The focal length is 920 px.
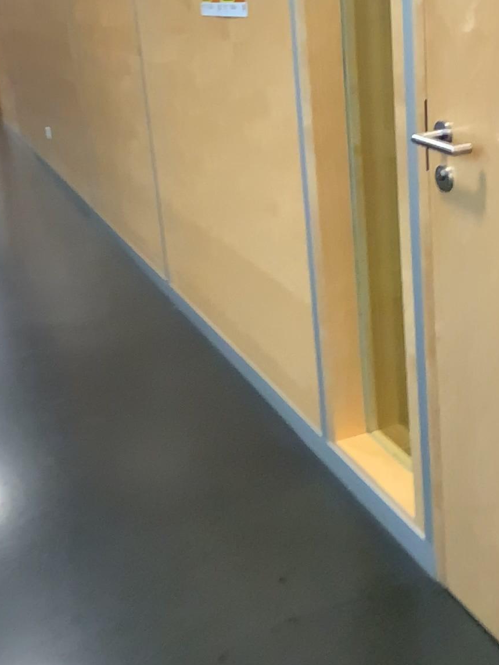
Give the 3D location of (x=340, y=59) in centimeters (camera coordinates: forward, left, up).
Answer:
(231, -23, 70)

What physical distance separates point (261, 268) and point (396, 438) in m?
0.70

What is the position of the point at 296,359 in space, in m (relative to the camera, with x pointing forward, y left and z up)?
(2.76, -0.14, -0.08)

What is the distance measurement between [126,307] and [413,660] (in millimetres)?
2372

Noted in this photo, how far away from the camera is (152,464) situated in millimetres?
2780

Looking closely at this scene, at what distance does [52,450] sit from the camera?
2.89 metres

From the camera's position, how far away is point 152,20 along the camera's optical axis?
3.41 metres

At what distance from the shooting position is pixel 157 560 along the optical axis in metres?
2.34

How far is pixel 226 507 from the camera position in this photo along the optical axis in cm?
254

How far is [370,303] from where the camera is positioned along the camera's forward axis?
251cm

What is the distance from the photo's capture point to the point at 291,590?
2197 millimetres

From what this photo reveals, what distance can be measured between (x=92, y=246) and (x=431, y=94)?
3347 millimetres

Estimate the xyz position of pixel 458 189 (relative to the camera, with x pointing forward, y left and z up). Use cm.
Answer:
(174, -39, 27)

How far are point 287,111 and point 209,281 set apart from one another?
113 centimetres

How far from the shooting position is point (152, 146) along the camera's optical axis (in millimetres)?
3761

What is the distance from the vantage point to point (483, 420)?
1.84 m

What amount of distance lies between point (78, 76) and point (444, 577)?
11.6 feet
